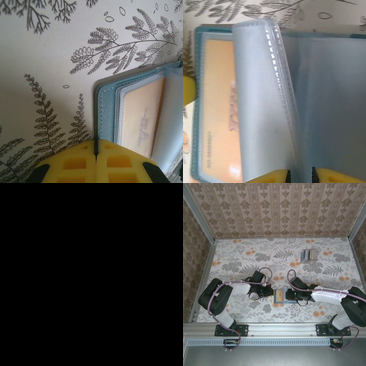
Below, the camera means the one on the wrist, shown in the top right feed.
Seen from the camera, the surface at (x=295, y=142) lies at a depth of 9 cm.
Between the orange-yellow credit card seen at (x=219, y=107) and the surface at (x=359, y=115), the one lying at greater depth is the orange-yellow credit card seen at (x=219, y=107).
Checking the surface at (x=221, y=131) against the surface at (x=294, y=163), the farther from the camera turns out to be the surface at (x=221, y=131).
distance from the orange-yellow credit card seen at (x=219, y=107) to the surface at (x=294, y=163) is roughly 6 cm
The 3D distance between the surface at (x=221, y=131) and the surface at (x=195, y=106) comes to 3 cm.
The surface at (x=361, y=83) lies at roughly 9 cm from the camera.
